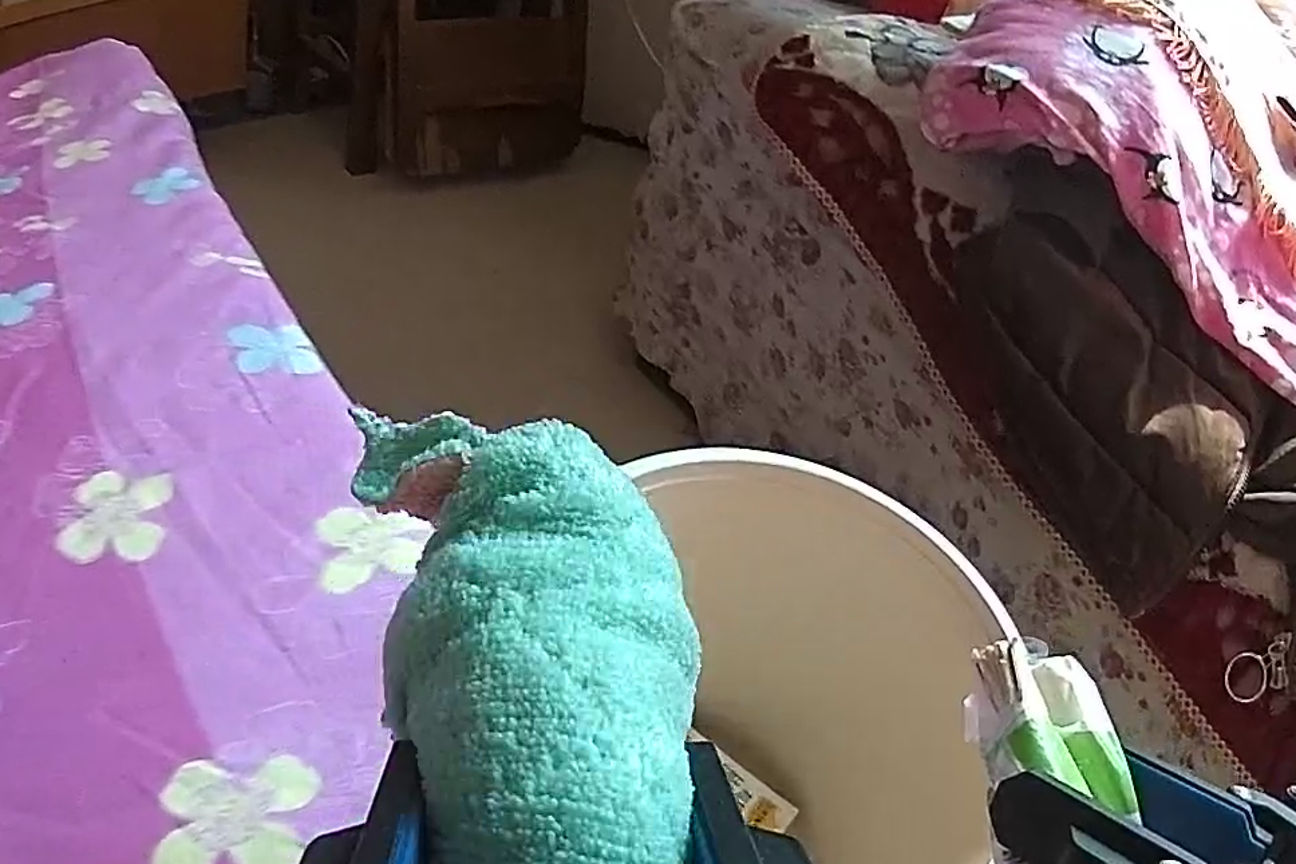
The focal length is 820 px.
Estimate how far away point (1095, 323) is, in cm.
44.3
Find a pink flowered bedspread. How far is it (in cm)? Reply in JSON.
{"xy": [74, 449], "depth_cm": 24.2}
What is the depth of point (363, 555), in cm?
23.4
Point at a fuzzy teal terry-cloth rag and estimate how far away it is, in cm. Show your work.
Position in the image: (542, 636)
Opposite edges: (429, 830), (691, 794)
Size in the image = √((691 - 429)² + (830 - 794)²) = 264 px
True size ≈ 3.3 cm
Distance from the camera = focal length × true size / size in the image = 820 × 3.3 / 264 = 10.2 cm
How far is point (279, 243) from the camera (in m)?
1.124
